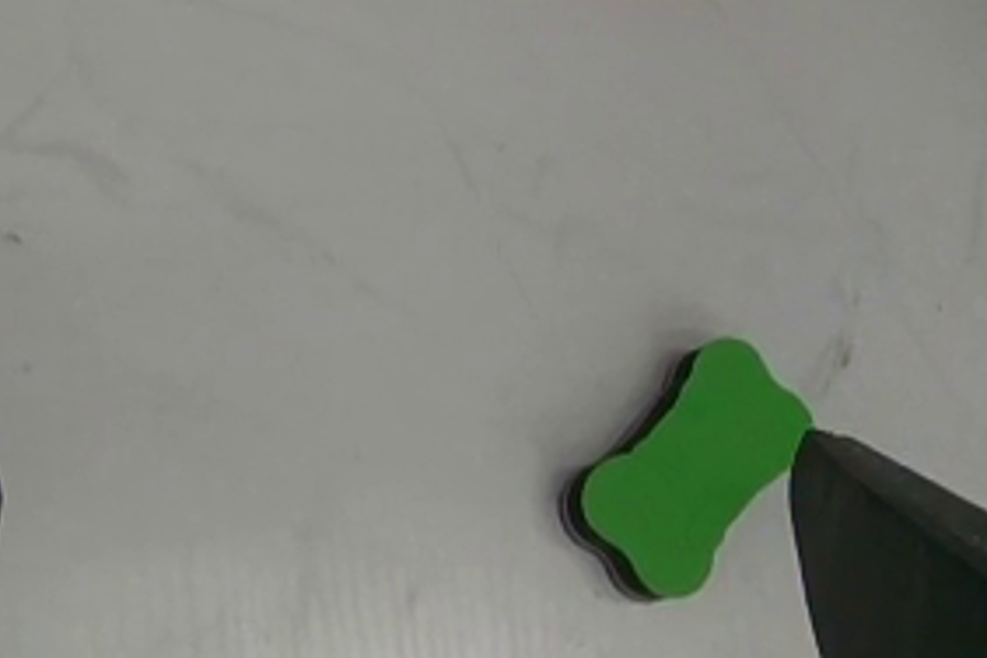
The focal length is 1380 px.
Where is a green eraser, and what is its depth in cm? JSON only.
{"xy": [656, 502], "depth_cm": 35.6}
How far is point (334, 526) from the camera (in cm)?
34.6
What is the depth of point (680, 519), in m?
0.36
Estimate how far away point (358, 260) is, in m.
0.37
